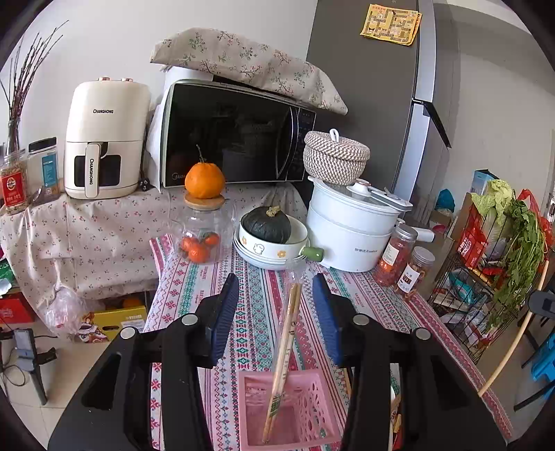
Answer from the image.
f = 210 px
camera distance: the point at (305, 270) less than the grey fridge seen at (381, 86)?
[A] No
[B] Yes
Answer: [B] Yes
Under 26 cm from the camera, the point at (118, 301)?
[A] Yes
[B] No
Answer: [B] No
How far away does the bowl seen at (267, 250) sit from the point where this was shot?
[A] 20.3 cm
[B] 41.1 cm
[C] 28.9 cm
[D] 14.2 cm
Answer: [B] 41.1 cm
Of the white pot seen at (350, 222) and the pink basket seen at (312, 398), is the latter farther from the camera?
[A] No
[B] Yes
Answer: [A] No
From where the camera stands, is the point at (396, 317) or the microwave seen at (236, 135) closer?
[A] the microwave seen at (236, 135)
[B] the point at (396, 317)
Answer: [B] the point at (396, 317)
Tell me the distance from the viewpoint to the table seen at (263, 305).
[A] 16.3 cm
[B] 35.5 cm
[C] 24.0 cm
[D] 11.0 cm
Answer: [B] 35.5 cm
